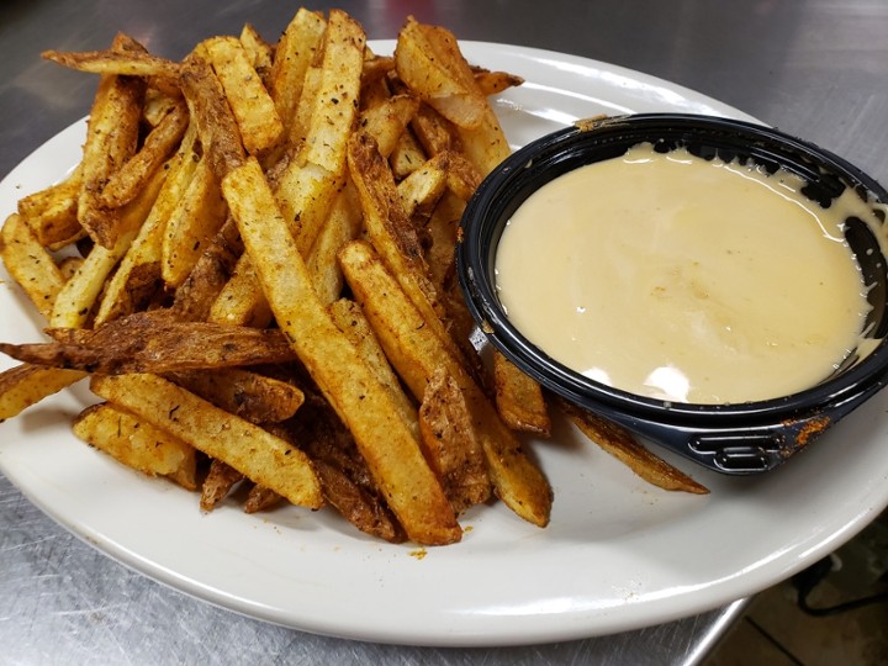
Do you know how wide the fry with potato skin at (337, 365) is in centimetres?
-> 1.1 cm
What length does the fry with potato skin at (337, 365) have?
A: 9.5 cm
B: 17.4 cm
-> A
What's the camera's distance to the beer cheese sauce at (685, 278)?
A: 26.3 cm
B: 18.7 cm
-> A
